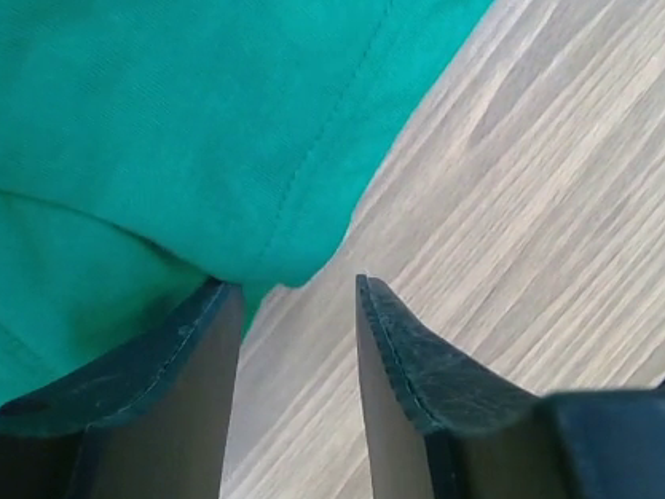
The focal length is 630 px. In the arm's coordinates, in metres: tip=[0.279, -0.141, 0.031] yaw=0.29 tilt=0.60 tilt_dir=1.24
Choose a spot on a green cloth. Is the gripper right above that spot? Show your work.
Green cloth: at (120, 62)
Going straight down, the gripper lands at: (289, 276)
Gap right in the image ≈ -0.033 m
Gap up in the image ≈ 0.056 m
Image right, in the arm's axes = (cos(yaw), sin(yaw)) = (cos(0.29), sin(0.29)) = (0.958, 0.286)
Image up, in the arm's axes = (-sin(yaw), cos(yaw)) = (-0.286, 0.958)
Move = gap right × image right + gap up × image up = -0.033 × (0.958, 0.286) + 0.056 × (-0.286, 0.958) = (-0.048, 0.044) m
Target = tip + move = (0.279, -0.141) + (-0.048, 0.044) = (0.231, -0.097) m
Length of the move = √((-0.048)² + 0.044²) = 0.065 m
Lined up (within 0.02 m)? 0.065 ≥ 0.02, so no
